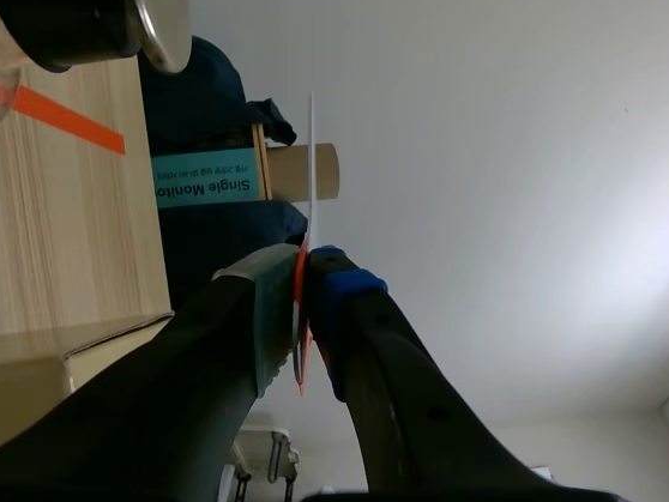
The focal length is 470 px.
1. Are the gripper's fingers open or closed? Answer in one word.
Closed
2. distance camera the surface at x=576, y=423
Answer in a sentence.
Its depth is about 2.47 m.
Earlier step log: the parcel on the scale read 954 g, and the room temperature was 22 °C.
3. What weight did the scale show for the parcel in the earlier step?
The scale showed 954 g for the parcel.
4. Work out whether the point seen at x=155, y=14 or the surface at x=168, y=264 is the more distant one. Answer in a sentence.
The surface at x=168, y=264 is more distant.
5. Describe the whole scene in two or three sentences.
Dark gripper fingers with blue and pale green parts reach up from the bottom of the photo and hold a thin, flat item with some orange-red on it. To the left is a light wood-grain surface with an orange strip and a dark object with a shiny metal end, and next to it are dark fabric, a teal-labelled box and a brown cylinder. A plain pale wall or ceiling fills most of the right side.
6. What's the z-distance of the surface at x=443, y=464 from the camera? Answer in a sentence.
I'd estimate 0.06 m.
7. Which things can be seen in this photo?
Gripper fingers holding a thin flat item, a wood-grain surface with an orange strip, a dark object with a shiny metal end, a teal-labelled box, a brown cylinder, dark fabric, part of a cardboard box and a pale wall or ceiling.
8. please estimate depth for the surface at x=254, y=285
Answer in a sentence.
That's 0.10 m.
